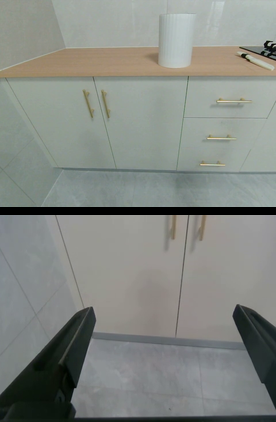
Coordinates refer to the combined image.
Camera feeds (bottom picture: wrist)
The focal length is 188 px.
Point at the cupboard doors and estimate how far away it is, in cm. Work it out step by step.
Position in the image: (140, 267)
Opposite edges: (76, 275), (181, 275)
Apparent size = 181 - 76 = 105 px
Actual size ~ 40.1 cm
Distance = focal length * actual size / apparent size = 188 * 40.1 / 105 = 71.8 cm
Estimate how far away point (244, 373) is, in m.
0.900
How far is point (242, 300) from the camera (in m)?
0.740
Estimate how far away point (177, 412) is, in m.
0.771
